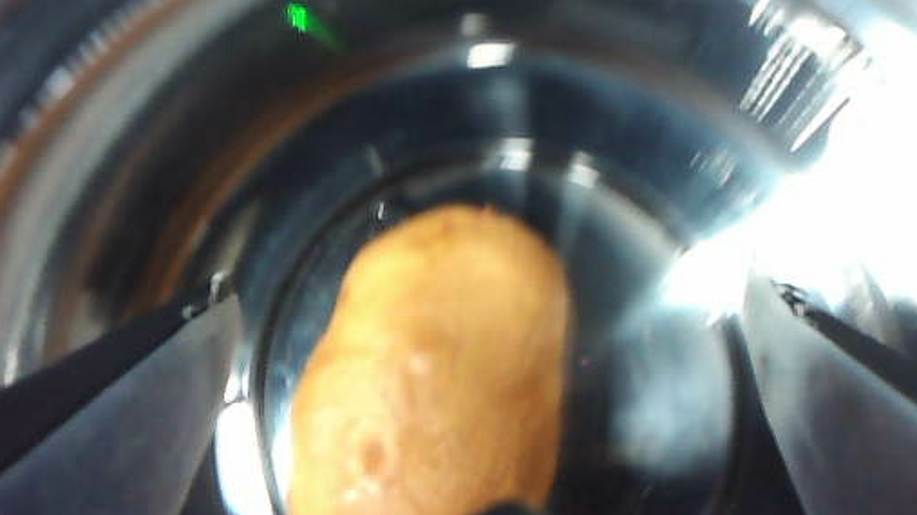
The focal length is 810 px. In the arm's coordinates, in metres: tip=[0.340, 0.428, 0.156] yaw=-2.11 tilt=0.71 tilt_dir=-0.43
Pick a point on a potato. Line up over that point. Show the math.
Potato: at (431, 387)
Going straight down, the gripper lands at: (507, 320)
Gap right in the image ≈ -0.015 m
Gap up in the image ≈ -0.012 m
Image right, in the arm's axes = (cos(yaw), sin(yaw)) = (cos(-2.11), sin(-2.11)) = (-0.513, -0.858)
Image up, in the arm's axes = (-sin(yaw), cos(yaw)) = (0.858, -0.513)
Move = gap right × image right + gap up × image up = -0.015 × (-0.513, -0.858) + (-0.012) × (0.858, -0.513) = (-0.003, 0.019) m
Goal = tip + move = (0.340, 0.428) + (-0.003, 0.019) = (0.337, 0.447) m
Distance to move = √((-0.003)² + 0.019²) = 0.019 m
Already lined up (within 0.02 m)? 0.019 < 0.02, so yes
